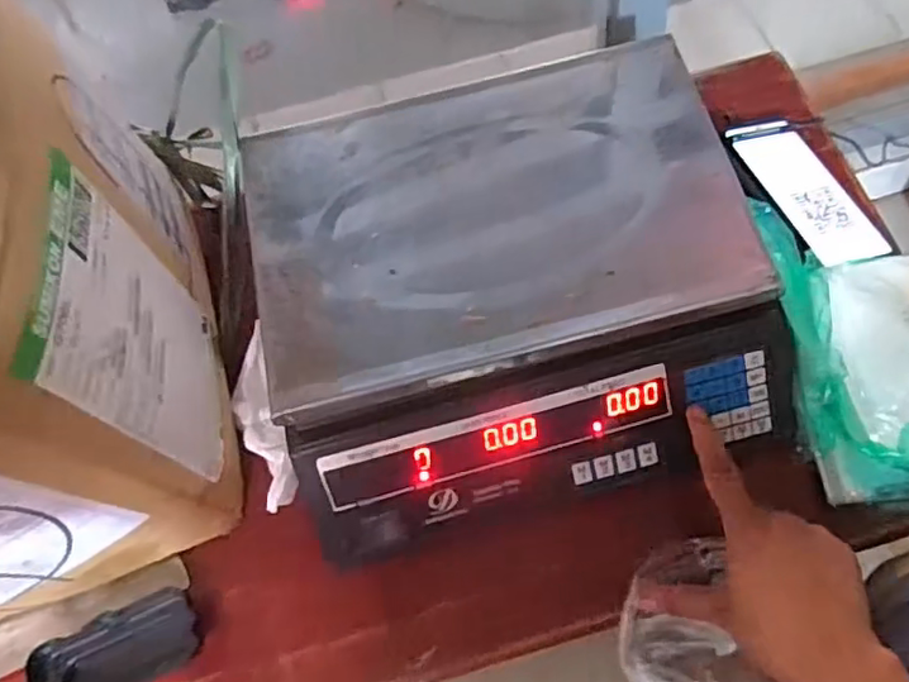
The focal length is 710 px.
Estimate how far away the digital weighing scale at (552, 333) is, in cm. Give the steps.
Opposite edges: (266, 385), (762, 242)
Physical size ≈ 37.7 cm
Apparent size = √((762 - 266)² + (385 - 242)²) = 516 px
Depth = focal length · physical size / apparent size = 710 · 37.7 / 516 = 51.9 cm
